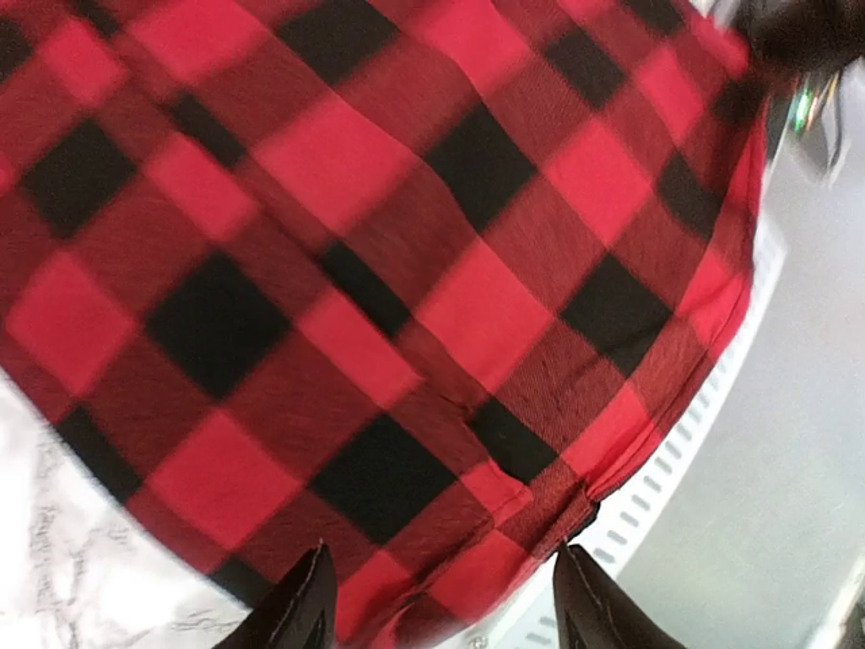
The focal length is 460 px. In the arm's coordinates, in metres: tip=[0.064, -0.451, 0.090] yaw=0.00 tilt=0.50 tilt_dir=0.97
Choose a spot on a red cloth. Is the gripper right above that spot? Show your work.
Red cloth: pixel (373, 277)
Going straight down, the gripper lands at: (393, 484)
Error right in the image: about -0.004 m
Error up in the image: about 0.071 m
Image right, in the arm's axes = (cos(yaw), sin(yaw)) = (cos(0.00), sin(0.00)) = (1.000, 0.000)
Image up, in the arm's axes = (-sin(yaw), cos(yaw)) = (0.000, 1.000)
Move = error right * image right + error up * image up = -0.004 * (1.000, 0.000) + 0.071 * (0.000, 1.000) = (-0.004, 0.071) m
Target = tip + move = (0.064, -0.451) + (-0.004, 0.071) = (0.060, -0.380) m
Distance to move = sqrt((-0.004)^2 + 0.071^2) = 0.071 m
Lined up (within 0.02 m)? 0.071 >= 0.02, so no
